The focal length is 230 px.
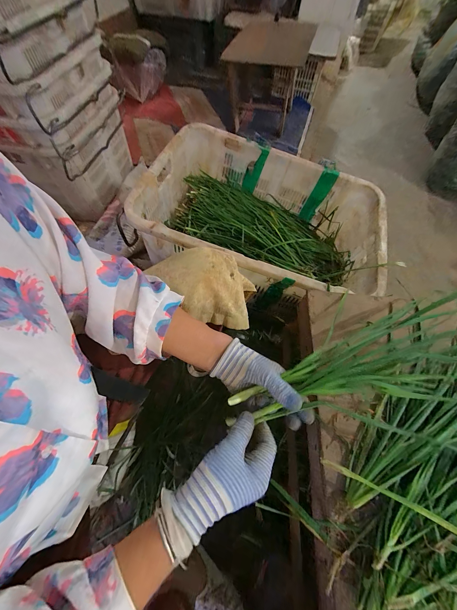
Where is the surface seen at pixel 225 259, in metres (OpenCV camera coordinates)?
(-0.005, -0.078, 0.401)

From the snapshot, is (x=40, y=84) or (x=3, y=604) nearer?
(x=3, y=604)

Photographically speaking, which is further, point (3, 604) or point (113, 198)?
point (113, 198)

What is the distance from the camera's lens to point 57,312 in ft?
0.79

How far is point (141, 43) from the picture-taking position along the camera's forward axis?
5.067ft

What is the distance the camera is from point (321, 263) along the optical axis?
0.82 meters

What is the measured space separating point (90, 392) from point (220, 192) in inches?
30.82

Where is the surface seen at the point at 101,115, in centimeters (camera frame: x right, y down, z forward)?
(-48.5, -72.2, 89.1)

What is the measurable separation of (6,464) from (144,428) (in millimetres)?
577

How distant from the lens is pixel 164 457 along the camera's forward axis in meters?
0.65

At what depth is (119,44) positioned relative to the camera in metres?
1.59

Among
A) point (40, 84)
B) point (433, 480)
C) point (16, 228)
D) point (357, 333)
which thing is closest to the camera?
point (16, 228)

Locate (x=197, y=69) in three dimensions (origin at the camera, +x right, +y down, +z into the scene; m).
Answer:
(-0.248, -1.874, 1.865)

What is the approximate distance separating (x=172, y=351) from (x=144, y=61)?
214.5 centimetres

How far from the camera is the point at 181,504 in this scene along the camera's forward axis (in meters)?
0.24

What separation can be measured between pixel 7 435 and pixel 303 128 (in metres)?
1.93

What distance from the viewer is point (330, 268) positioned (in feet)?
2.66

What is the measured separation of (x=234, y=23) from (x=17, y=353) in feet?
7.88

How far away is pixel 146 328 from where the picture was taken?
1.048 ft

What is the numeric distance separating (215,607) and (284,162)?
118.3 centimetres

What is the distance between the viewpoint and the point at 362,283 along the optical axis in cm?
68.1

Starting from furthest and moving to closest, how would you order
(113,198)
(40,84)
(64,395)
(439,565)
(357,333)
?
1. (113,198)
2. (40,84)
3. (357,333)
4. (439,565)
5. (64,395)

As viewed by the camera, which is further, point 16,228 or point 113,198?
point 113,198
